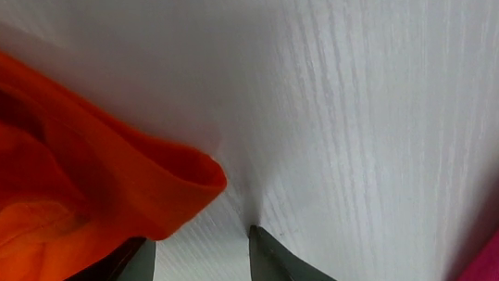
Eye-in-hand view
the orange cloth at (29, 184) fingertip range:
6.8cm.
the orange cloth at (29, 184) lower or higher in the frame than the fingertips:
Higher.
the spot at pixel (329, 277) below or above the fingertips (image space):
Below.
